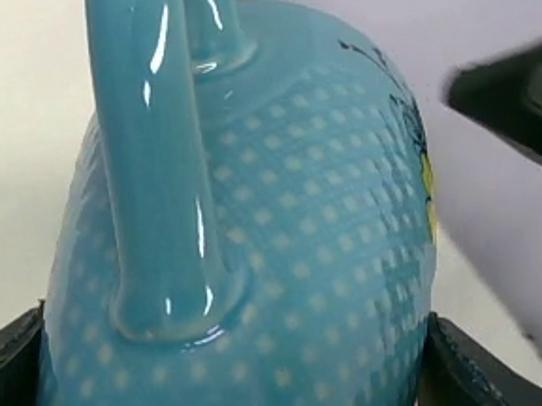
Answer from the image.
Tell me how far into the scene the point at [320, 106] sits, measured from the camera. 133 mm
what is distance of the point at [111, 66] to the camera 102 mm
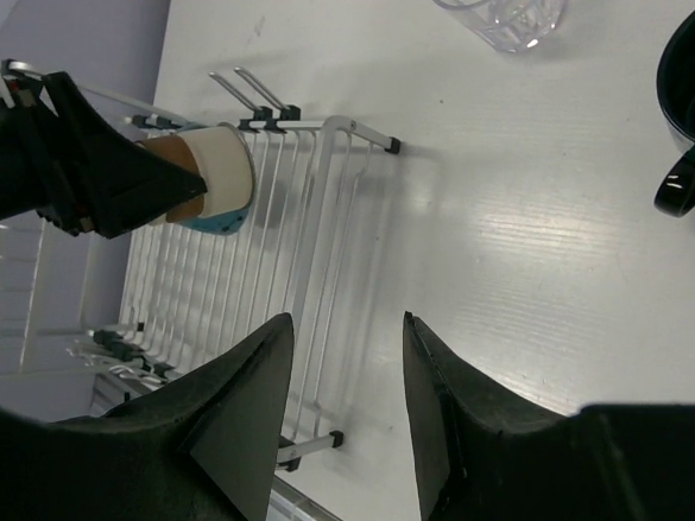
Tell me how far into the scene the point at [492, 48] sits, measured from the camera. 395 mm
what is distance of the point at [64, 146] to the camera 294 mm
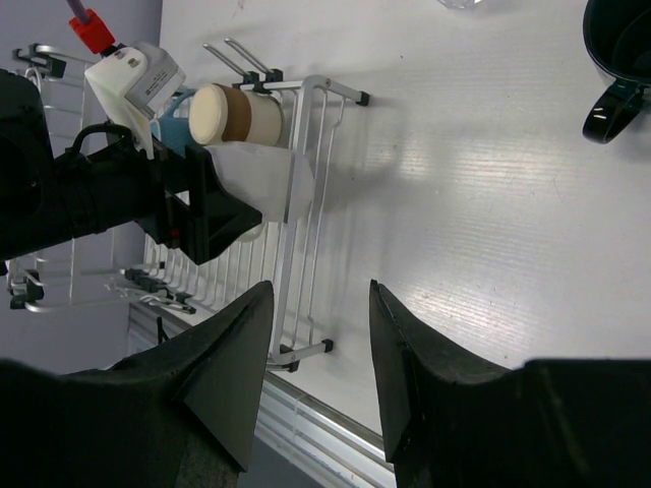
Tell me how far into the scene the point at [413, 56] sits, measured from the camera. 413 mm
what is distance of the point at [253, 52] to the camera 575 mm
